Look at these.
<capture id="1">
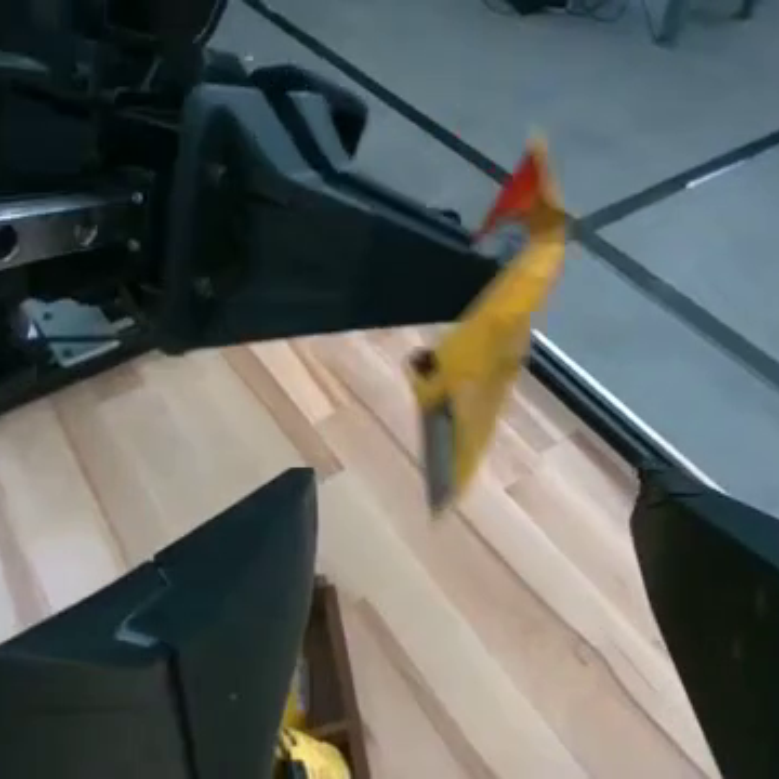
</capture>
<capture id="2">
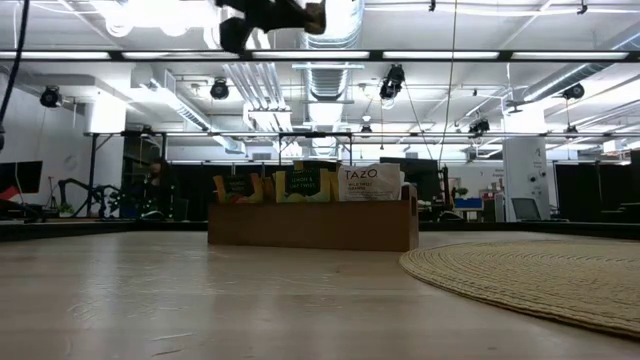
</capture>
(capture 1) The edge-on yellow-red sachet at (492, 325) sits 4.2 cm from the gripper's fingertips.
